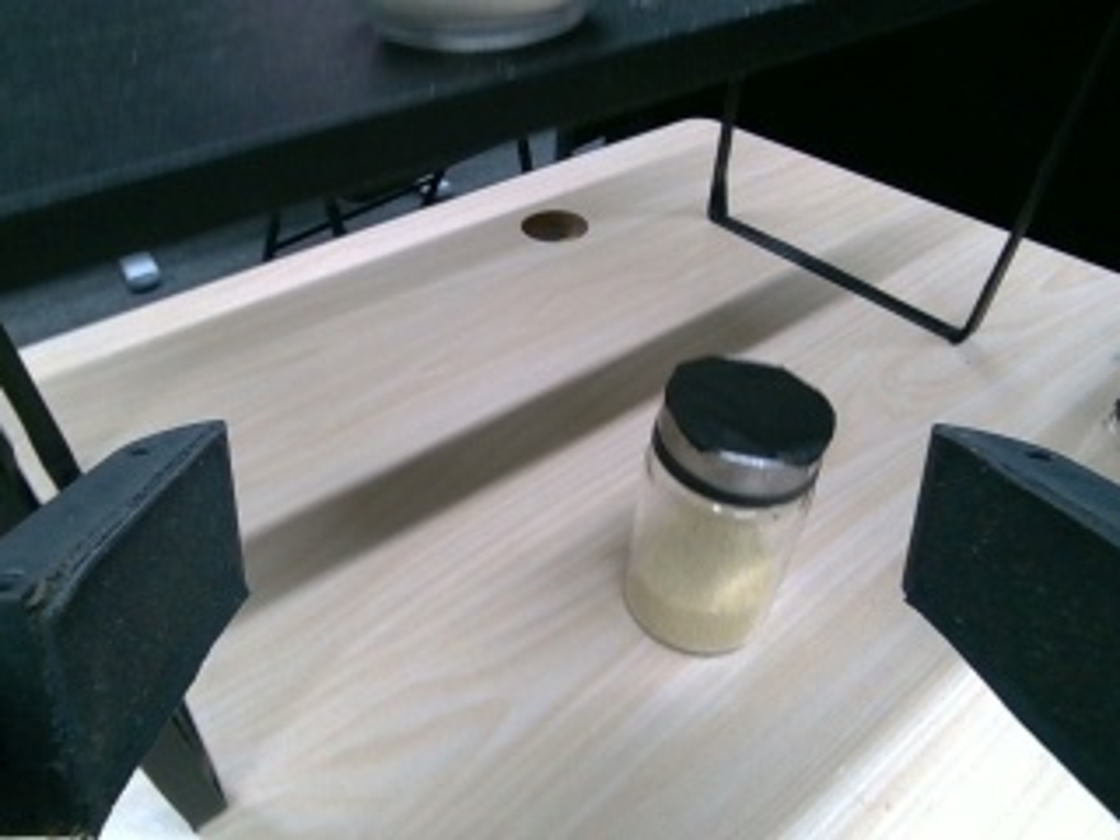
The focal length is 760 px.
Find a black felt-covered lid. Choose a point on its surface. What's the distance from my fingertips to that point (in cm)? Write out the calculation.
Where the fingertips would meet: pixel (572, 470), depth ≈ 11.4 cm
Black felt-covered lid: pixel (747, 421), depth ≈ 24.1 cm
Ahead = object depth - fingertip depth = 24.1 - 11.4 = 12.7 cm
Right of the fingertips ≈ 6.6 cm
Down from the fingertips ≈ -0.7 cm
Total distance = √(ahead² + right² + down²) = √(12.7² + 6.6² + (-0.7)²) = 14.3 cm
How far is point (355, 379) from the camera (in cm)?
43.3
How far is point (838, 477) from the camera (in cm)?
37.0
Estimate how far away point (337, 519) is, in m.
0.355
